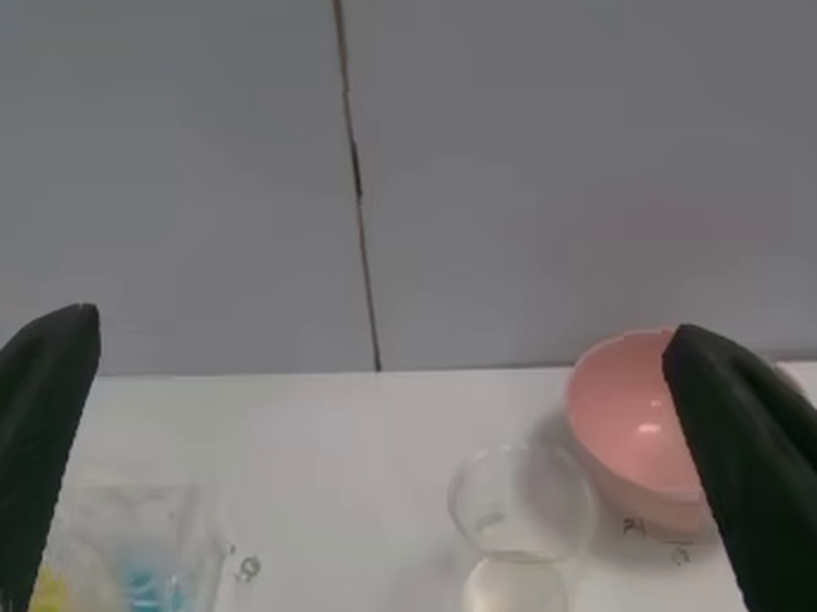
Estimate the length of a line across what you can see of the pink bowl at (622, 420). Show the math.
True size ~ 13.2 cm
Opposite edges: (613, 340), (652, 527)
Size in pixels = sqrt((652 - 613)**2 + (527 - 340)**2) = 191 px
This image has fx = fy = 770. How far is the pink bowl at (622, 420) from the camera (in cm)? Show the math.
Depth = focal length * true size / size in pixels = 770 * 13.2 / 191 = 53.2 cm
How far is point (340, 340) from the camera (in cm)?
62.7
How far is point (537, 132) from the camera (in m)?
0.487
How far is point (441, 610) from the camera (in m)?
0.489
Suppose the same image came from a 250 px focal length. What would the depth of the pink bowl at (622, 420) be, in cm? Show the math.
Depth = focal length * true size / size in pixels = 250 * 13.2 / 191 = 17.3 cm
